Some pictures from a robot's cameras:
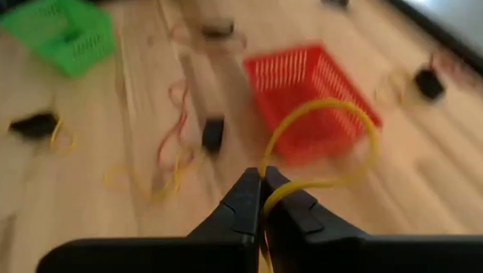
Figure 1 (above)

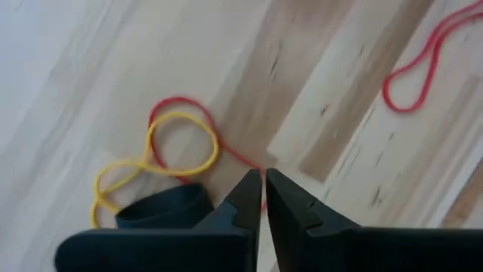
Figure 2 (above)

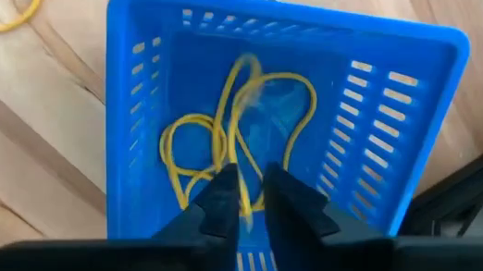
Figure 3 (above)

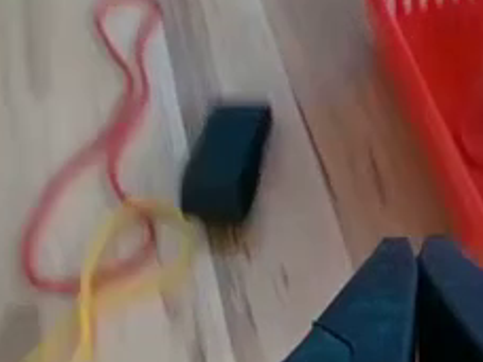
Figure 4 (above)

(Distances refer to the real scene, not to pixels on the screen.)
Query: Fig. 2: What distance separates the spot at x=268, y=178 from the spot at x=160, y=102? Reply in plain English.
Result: The segment joining the spot at x=268, y=178 and the spot at x=160, y=102 has a length of 8.7 centimeters.
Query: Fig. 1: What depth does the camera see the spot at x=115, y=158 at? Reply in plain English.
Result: The image puts the spot at x=115, y=158 at a depth of 33.6 centimeters.
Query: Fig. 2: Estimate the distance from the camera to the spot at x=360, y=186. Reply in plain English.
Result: The distance from the camera to the spot at x=360, y=186 comes out to 16.1 centimeters.
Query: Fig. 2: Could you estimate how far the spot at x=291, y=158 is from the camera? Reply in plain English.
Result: The image puts the spot at x=291, y=158 at a depth of 15.6 centimeters.
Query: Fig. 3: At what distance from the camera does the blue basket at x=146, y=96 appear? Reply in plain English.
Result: Seen from the camera, the blue basket at x=146, y=96 lies at a depth of 11.7 centimeters.
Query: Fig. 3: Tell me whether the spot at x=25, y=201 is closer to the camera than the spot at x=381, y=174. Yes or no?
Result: No
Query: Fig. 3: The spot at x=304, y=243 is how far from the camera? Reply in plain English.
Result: Looking through the camera, the spot at x=304, y=243 is about 6.5 centimeters away.
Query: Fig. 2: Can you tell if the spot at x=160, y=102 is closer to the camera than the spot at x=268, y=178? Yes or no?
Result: No
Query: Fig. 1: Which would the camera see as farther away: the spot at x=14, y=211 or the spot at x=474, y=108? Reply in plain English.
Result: Between the spot at x=474, y=108 and the spot at x=14, y=211, the one that lies farther from the camera is the spot at x=474, y=108.
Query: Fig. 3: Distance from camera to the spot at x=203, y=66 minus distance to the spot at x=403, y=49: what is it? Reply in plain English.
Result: Subtracting the depth of the spot at x=403, y=49 from that of the spot at x=203, y=66 gives 2.9 centimeters.
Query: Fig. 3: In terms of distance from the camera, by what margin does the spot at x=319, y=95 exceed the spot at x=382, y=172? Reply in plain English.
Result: The front-to-back separation from the spot at x=382, y=172 back to the spot at x=319, y=95 is 2.7 centimeters.
